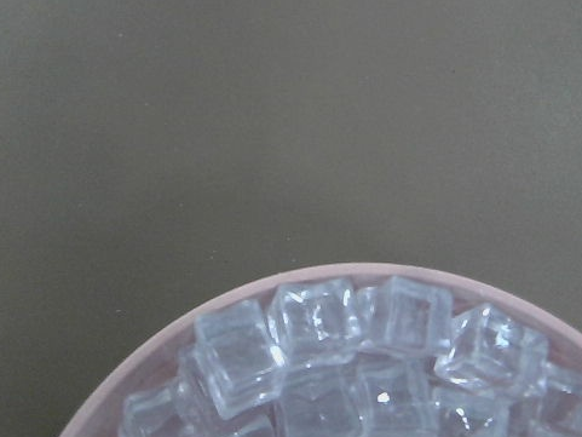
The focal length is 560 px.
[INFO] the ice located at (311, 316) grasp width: 1.1 inches.
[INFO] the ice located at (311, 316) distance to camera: 6.7 inches.
